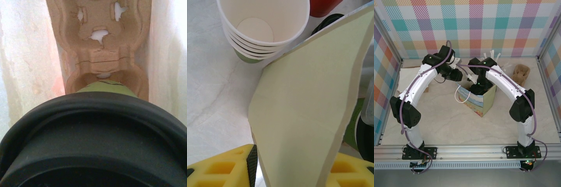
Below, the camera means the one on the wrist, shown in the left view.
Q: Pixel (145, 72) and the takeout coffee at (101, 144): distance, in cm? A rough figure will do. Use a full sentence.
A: The actual distance between pixel (145, 72) and the takeout coffee at (101, 144) is close to 13 cm.
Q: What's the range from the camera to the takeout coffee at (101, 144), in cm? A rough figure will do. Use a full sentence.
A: In this image, the depth of the takeout coffee at (101, 144) is roughly 5 cm.
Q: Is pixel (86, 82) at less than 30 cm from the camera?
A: yes
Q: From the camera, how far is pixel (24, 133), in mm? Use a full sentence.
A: Pixel (24, 133) lies at roughly 63 mm from the camera.
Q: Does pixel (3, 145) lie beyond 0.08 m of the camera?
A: no
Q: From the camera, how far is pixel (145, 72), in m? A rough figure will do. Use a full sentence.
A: Pixel (145, 72) appears at a camera distance of 0.16 m.
